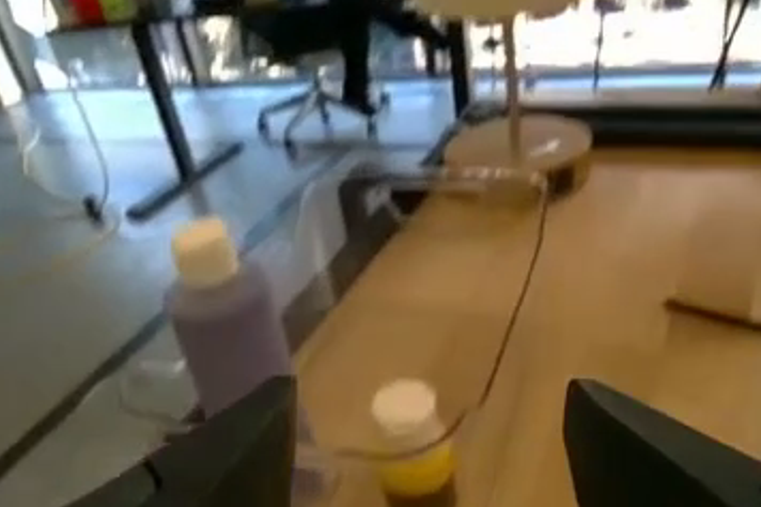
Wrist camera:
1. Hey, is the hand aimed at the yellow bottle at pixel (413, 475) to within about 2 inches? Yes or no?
no
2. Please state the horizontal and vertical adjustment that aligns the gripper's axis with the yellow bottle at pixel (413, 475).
right by 0.009 meters / down by 0.118 meters
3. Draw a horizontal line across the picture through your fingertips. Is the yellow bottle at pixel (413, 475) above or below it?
below
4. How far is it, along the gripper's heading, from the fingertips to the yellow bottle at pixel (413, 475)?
0.149 meters
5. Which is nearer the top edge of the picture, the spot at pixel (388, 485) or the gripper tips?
the gripper tips
